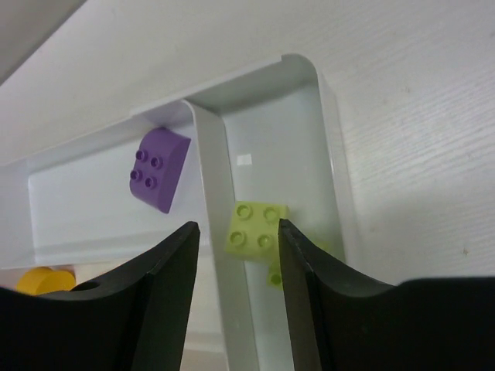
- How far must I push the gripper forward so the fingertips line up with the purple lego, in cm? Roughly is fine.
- 8 centimeters
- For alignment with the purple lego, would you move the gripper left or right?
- left
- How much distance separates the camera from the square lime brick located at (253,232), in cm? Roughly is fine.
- 18 centimeters
